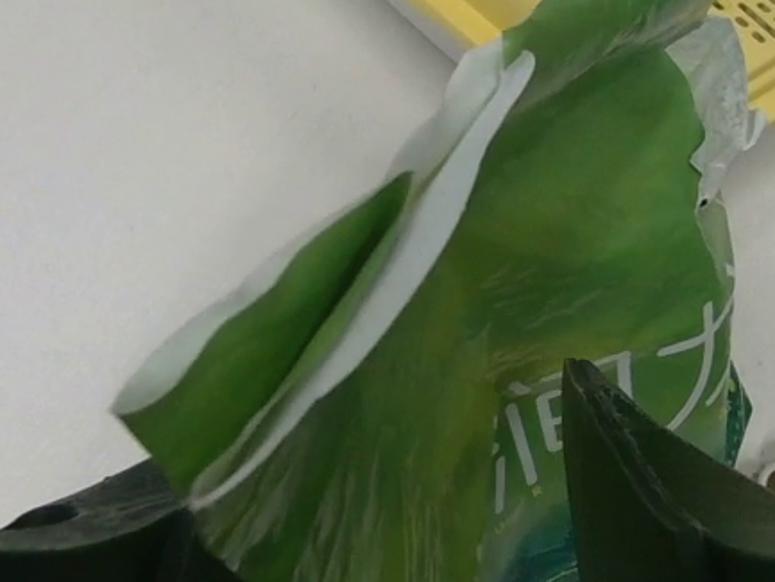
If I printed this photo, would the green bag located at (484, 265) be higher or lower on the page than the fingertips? higher
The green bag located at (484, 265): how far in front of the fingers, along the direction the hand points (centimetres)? 0.8 centimeters
